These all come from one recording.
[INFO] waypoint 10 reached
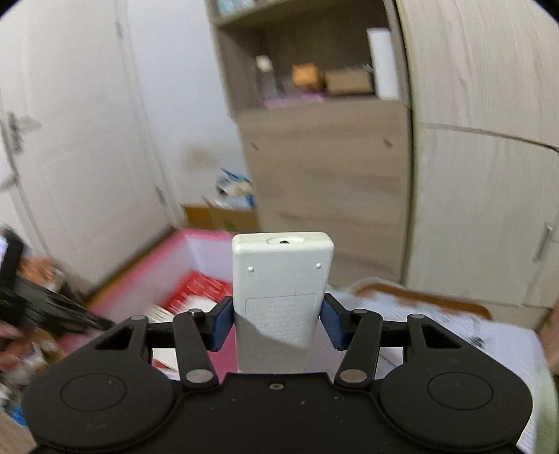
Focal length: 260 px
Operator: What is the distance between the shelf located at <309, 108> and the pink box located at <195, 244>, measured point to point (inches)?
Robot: 15.7 inches.
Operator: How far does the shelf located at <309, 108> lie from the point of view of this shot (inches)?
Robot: 21.7 inches.
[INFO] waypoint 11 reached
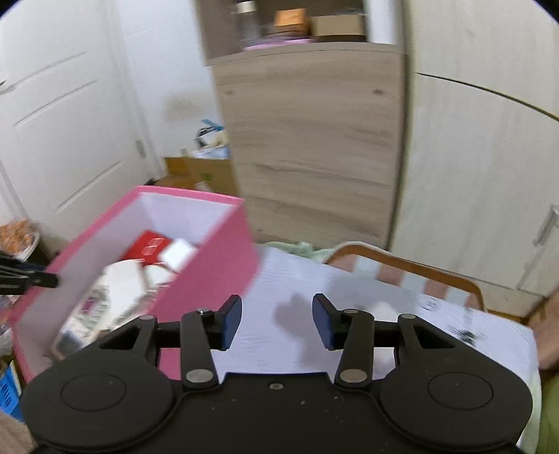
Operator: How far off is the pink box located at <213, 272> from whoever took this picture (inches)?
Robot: 9.8 inches.
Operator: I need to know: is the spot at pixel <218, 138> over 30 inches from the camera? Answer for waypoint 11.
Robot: Yes.
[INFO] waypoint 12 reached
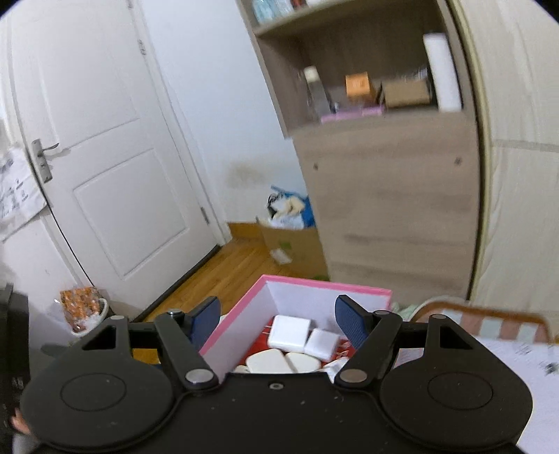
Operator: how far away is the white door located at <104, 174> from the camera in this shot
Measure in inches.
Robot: 38.6 inches.
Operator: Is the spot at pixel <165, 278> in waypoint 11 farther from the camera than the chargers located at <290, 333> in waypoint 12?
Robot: No.
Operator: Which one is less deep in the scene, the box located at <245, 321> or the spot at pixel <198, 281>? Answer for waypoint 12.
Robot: The box located at <245, 321>.
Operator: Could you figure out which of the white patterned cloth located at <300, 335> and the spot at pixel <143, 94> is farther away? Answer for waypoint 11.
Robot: The spot at pixel <143, 94>.
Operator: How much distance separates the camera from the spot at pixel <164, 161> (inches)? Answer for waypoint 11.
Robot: 56.6 inches.
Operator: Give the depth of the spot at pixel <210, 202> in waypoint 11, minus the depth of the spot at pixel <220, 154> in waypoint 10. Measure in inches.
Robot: -36.5 inches.
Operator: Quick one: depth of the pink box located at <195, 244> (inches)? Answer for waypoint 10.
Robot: 17.6 inches.
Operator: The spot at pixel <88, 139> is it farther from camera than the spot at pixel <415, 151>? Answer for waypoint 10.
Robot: Yes.
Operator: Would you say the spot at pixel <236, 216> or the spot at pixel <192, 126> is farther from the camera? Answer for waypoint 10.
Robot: The spot at pixel <192, 126>.
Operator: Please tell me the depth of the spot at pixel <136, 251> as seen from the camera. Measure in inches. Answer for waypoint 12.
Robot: 45.2 inches.
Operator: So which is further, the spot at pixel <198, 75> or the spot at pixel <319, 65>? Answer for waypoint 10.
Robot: The spot at pixel <198, 75>.
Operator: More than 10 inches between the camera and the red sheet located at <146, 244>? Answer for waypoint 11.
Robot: Yes.
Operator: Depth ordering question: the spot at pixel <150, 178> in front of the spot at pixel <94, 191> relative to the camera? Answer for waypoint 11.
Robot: No.
